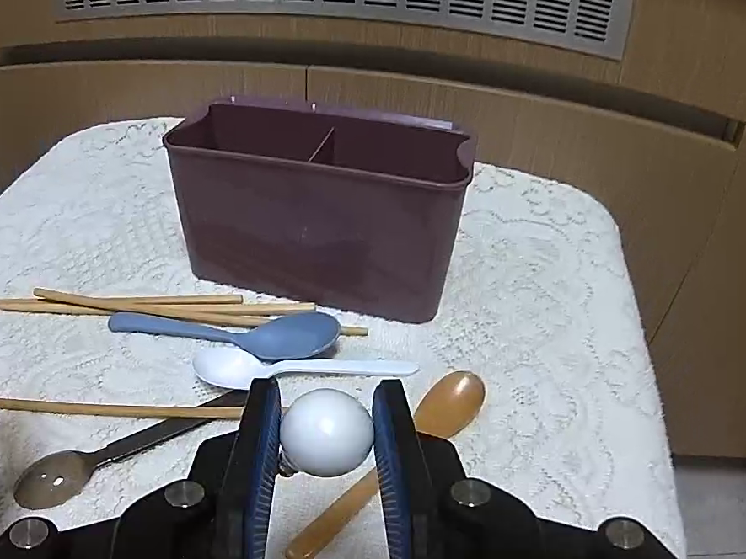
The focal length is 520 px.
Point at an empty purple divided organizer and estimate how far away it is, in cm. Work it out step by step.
Location: (313, 226)
Endpoints: (171, 169), (457, 229)
Span in the image = sqrt((457 - 171)**2 + (229 - 169)**2) = 292 px
Actual span ~ 18.0 cm
Depth = focal length * actual span / span in the image = 520 * 18.0 / 292 = 32.1 cm
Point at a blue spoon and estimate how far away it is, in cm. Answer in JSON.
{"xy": [283, 336], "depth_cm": 31.5}
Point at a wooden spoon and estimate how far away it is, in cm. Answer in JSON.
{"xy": [443, 399], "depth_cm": 28.0}
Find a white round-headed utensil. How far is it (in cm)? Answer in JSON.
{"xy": [327, 433], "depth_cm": 10.6}
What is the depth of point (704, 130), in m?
0.403
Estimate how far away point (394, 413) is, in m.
0.100
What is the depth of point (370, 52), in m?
0.463
